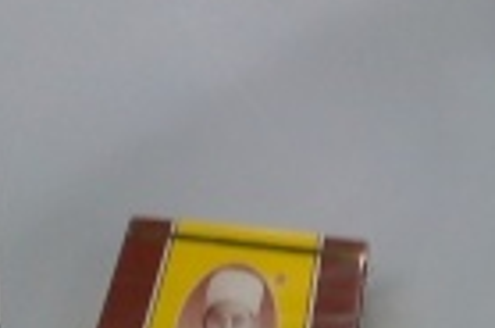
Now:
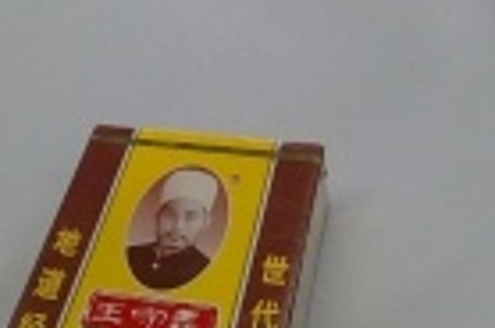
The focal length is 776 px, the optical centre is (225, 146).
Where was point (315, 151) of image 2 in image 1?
[358, 247]
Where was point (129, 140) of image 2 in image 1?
[168, 235]
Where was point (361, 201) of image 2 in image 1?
[399, 285]
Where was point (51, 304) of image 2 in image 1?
out of view
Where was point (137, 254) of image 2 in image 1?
out of view
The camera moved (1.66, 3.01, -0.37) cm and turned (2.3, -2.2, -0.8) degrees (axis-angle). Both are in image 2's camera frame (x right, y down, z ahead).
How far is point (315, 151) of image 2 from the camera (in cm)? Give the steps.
Same point in image 1: (358, 247)
Lens distortion: small
With the camera's turn undone = (358, 247) rotated by (-2.3, 2.2, 0.8) degrees = (388, 282)
Parallax in y = 282 - 151 = 131 px
Pixels from centre = 282 - 146 = 136 px
Depth = (focal length · move down - pixels from centre · move ahead) / parallax = (776 · 3.01 - 136 · (-0.37)) / 131 = (2335.76 - (-50.32)) / 131 = 2386.08 / 131 = 18.2 cm
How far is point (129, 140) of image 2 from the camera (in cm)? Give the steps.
Same point in image 1: (168, 235)
Lens distortion: small
With the camera's turn undone = (168, 235) rotated by (-2.3, 2.2, 0.8) degrees = (196, 266)
Parallax in y = 266 - 140 = 126 px
Pixels from centre = 266 - 146 = 120 px
Depth = (focal length · move down - pixels from centre · move ahead) / parallax = (776 · 3.01 - 120 · (-0.37)) / 126 = (2335.76 - (-44.4)) / 126 = 2380.16 / 126 = 18.9 cm
